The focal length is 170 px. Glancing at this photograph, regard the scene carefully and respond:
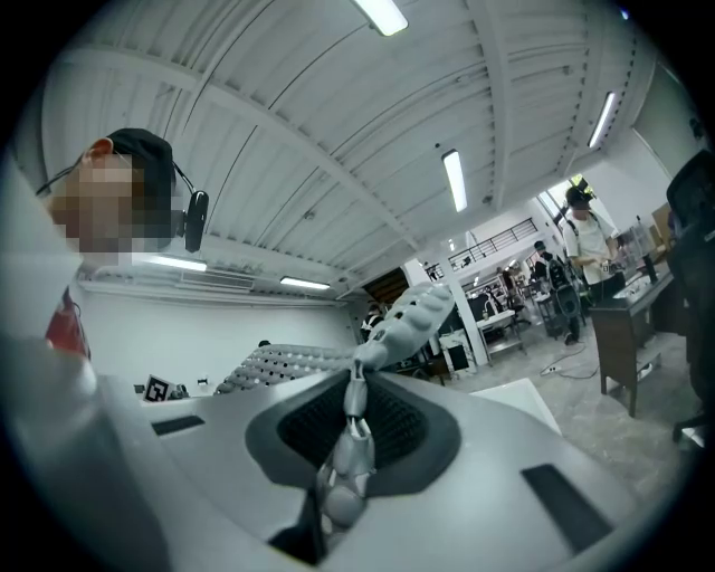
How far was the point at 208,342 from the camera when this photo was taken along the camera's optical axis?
2636mm

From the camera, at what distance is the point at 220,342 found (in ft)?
9.43

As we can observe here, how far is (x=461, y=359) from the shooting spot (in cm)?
292.3

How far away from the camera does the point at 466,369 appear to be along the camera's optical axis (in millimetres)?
2897

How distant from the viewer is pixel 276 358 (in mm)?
399

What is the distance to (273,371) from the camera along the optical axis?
368 mm

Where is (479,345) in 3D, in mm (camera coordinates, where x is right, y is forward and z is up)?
(2626, 3162, -1277)

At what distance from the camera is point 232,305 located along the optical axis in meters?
3.50

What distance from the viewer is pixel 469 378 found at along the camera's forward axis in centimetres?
267.8

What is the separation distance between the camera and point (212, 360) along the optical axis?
2537mm
